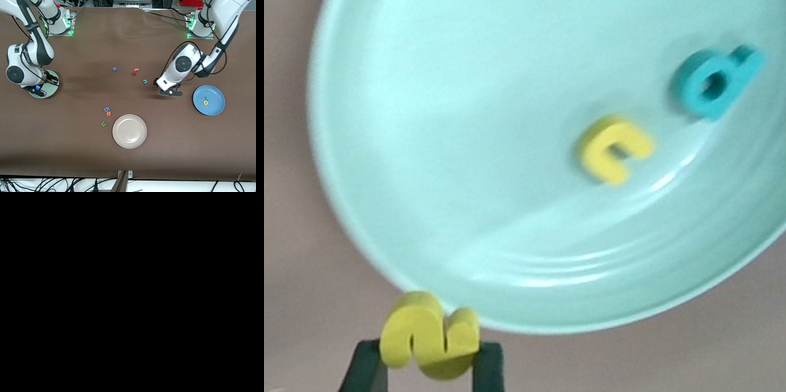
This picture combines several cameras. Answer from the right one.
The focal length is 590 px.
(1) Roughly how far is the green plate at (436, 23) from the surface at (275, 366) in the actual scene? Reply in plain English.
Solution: About 0.168 meters.
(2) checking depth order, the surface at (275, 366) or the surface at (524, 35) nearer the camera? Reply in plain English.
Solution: The surface at (524, 35), by the look of it.
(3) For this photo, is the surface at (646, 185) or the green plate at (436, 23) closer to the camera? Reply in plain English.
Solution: The green plate at (436, 23) sits closer.
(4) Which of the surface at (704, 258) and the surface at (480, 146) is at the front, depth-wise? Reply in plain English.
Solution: The surface at (480, 146) is nearer.
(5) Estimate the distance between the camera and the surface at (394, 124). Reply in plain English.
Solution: Looks like 0.205 meters.
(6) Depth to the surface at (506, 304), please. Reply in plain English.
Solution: That's 0.244 meters.
